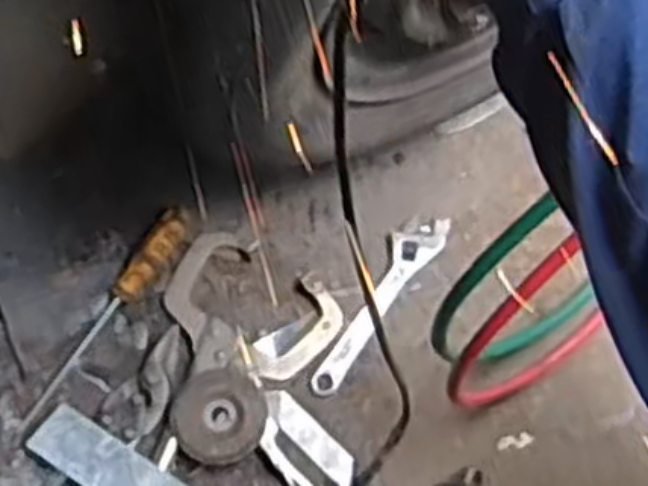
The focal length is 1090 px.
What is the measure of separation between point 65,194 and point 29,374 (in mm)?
173

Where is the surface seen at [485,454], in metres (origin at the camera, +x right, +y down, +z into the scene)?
(0.146, 0.192, 0.983)

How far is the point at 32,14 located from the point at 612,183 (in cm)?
89.3

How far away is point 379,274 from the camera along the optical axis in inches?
41.72

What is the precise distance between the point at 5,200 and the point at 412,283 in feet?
1.271

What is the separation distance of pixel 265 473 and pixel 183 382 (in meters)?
0.110

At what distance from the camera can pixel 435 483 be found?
38.11 inches

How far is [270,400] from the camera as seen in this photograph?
996 mm

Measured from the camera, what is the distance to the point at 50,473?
972mm

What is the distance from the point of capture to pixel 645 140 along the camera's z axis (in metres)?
0.363

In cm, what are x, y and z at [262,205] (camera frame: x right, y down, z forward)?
(-5.9, -3.7, 106.1)

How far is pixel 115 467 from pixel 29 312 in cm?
17.0

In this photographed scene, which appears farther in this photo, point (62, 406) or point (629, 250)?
point (62, 406)

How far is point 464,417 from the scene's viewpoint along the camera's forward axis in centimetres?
100.0

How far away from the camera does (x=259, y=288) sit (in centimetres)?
103.7

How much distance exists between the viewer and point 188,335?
1016 millimetres

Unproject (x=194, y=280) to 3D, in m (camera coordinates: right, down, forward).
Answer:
(-0.121, 0.035, 1.039)

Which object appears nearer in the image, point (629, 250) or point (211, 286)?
point (629, 250)

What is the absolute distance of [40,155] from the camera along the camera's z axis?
1061mm

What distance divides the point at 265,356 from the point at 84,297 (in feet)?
0.593
